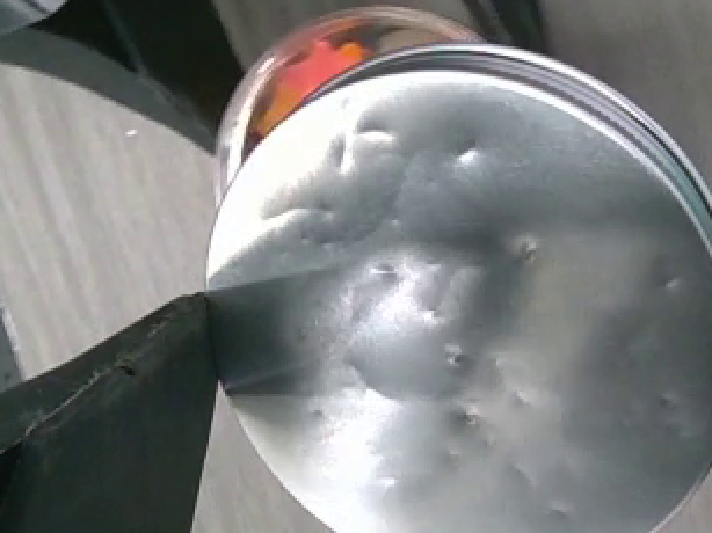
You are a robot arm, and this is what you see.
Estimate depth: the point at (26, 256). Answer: 30 centimeters
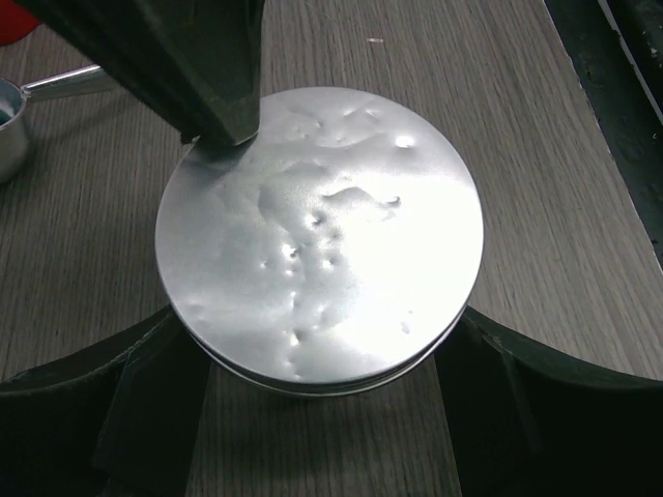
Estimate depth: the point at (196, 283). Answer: 9 centimeters
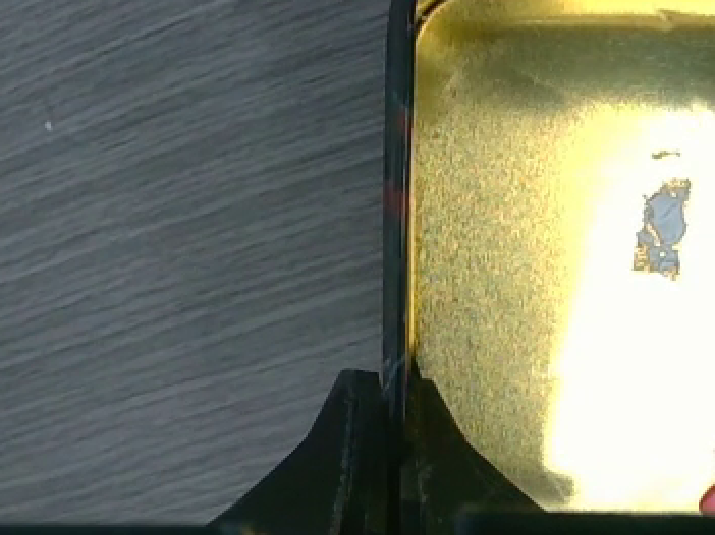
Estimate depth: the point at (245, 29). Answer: 17 centimeters
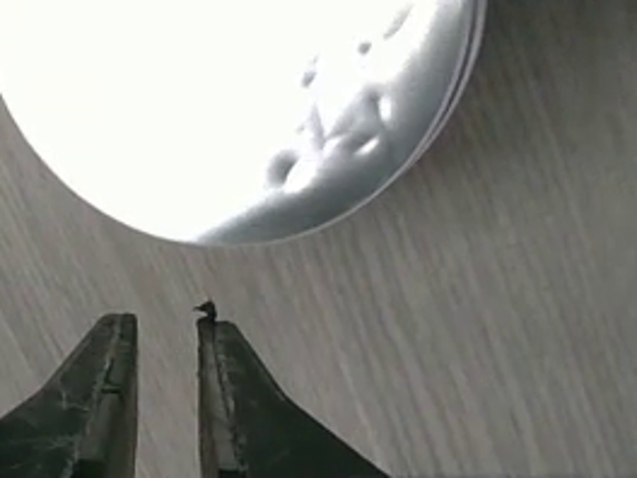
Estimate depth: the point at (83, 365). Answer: 12 centimeters
